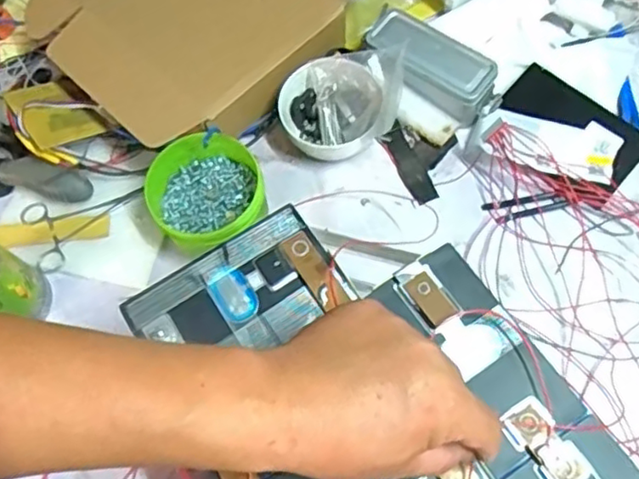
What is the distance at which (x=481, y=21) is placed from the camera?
2.479 feet

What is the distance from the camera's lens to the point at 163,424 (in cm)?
30.0

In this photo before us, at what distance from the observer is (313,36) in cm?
71.8

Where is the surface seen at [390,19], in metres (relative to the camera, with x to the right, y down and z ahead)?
(0.080, -0.249, 0.729)

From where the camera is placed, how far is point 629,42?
751 millimetres

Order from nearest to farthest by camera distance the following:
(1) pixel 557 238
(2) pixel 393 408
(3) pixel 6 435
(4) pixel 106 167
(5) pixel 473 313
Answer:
(3) pixel 6 435 → (2) pixel 393 408 → (5) pixel 473 313 → (1) pixel 557 238 → (4) pixel 106 167

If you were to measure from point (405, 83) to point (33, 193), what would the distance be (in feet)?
1.428

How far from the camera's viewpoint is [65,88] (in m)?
0.759

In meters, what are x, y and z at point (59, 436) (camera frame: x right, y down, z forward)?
(-0.118, 0.089, 0.293)

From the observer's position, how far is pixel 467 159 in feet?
2.365

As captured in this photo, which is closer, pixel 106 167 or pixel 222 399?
pixel 222 399

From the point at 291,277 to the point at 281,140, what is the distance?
0.314 meters

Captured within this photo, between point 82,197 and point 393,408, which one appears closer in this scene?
point 393,408

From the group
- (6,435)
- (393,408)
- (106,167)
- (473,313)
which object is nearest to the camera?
(6,435)

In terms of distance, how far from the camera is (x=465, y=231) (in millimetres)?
690

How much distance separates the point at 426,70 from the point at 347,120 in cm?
10.1

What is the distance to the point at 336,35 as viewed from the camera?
74.7 centimetres

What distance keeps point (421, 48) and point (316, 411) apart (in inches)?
18.64

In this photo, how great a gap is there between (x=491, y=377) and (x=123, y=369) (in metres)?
0.248

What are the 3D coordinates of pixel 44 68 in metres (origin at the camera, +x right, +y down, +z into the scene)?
(-0.339, -0.211, 0.795)

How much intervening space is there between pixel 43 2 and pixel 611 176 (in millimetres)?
658

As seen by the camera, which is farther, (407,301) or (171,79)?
(171,79)

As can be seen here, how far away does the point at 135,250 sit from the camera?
71.5cm
